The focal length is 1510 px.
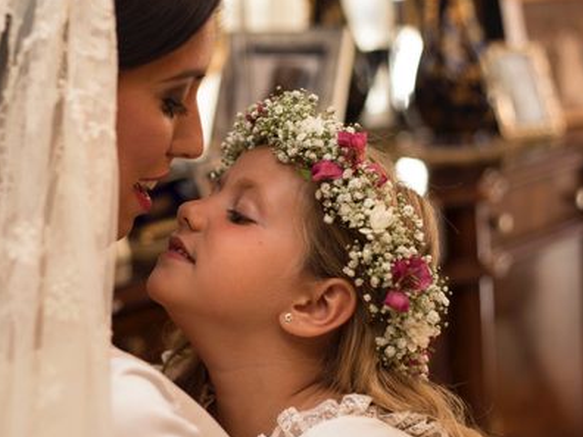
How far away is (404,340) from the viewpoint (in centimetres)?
178

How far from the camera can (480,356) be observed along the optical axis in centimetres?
334

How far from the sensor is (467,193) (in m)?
3.24

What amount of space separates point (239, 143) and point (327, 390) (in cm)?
33

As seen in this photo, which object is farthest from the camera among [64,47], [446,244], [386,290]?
[446,244]

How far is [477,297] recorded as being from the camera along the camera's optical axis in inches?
131

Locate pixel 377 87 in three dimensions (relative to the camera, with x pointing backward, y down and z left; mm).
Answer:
(-4523, -391, -257)

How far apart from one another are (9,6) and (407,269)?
66 cm

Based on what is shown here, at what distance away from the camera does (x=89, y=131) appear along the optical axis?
1.26 metres

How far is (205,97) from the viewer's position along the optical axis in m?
4.17

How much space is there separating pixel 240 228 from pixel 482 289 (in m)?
1.58

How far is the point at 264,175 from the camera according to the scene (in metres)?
1.85

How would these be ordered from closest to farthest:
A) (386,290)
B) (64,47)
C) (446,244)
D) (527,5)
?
(64,47)
(386,290)
(446,244)
(527,5)

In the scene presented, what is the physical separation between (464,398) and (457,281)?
0.25 meters

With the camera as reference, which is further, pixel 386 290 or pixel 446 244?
pixel 446 244

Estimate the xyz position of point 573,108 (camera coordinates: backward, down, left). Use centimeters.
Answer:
(-433, -31, -80)

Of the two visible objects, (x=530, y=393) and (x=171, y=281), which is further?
(x=530, y=393)

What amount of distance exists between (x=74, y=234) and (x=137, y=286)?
1.24 metres

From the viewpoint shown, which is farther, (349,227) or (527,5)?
(527,5)

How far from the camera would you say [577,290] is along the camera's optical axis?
398 centimetres

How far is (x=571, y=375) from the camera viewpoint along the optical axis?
3922 mm

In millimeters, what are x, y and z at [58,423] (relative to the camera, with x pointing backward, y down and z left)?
(-1210, 164, 187)

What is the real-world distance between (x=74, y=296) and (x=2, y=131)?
0.16 metres
